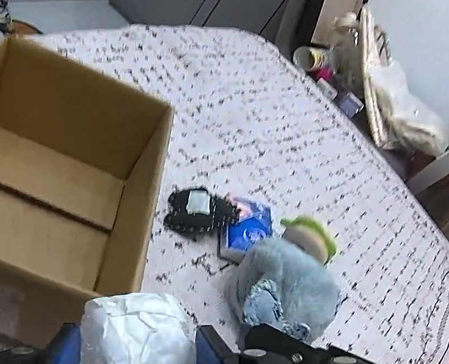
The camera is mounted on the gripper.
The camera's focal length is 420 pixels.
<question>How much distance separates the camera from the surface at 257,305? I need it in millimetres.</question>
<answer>284 millimetres.</answer>
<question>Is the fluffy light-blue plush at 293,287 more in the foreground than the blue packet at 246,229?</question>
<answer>Yes</answer>
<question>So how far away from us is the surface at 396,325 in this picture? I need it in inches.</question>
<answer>Estimated at 17.5 inches.</answer>
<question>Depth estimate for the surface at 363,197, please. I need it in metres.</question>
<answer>Depth: 0.640 metres.</answer>
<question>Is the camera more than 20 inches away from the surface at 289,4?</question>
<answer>Yes</answer>
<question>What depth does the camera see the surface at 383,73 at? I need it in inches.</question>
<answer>It's roughly 37.5 inches from the lens.</answer>
